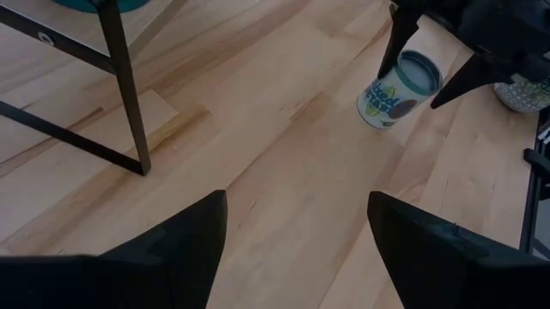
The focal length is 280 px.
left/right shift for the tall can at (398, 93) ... right by 13 cm
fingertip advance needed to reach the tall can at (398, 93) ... 24 cm
